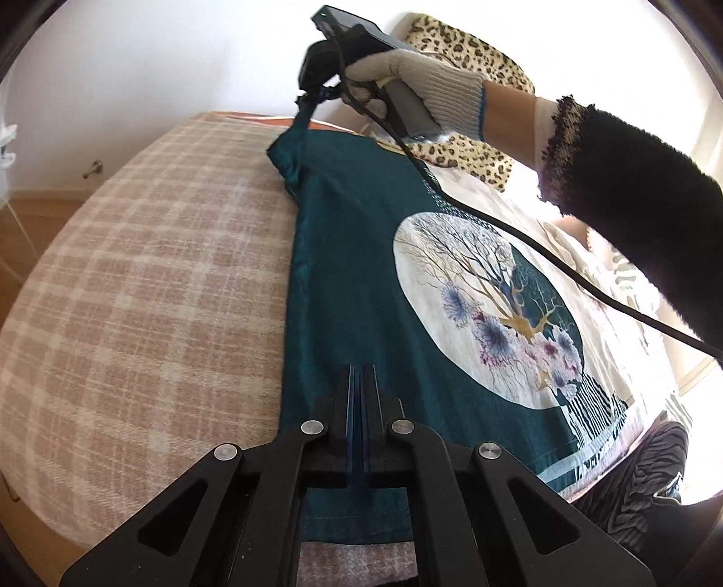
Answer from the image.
From the viewpoint of this photo, the point at <224, 110> is 20.3 inches away.
The camera sees the point at <251, 269> at a depth of 7.4 inches.
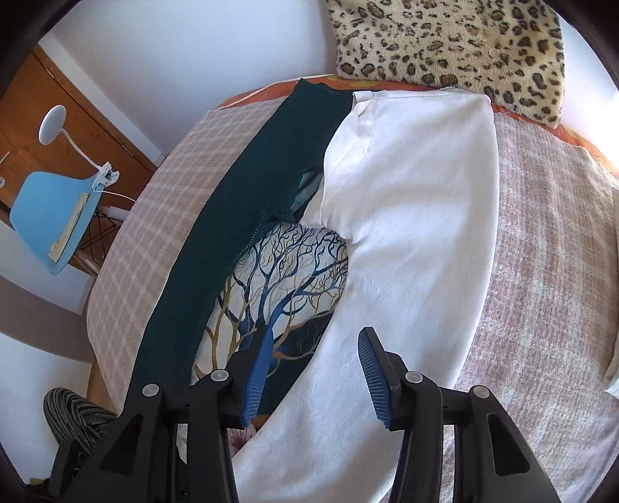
From the viewpoint of this photo, the point at <506, 300> is 4.8 inches away.
The camera sees the point at <371, 233> at a depth of 6.4 inches.
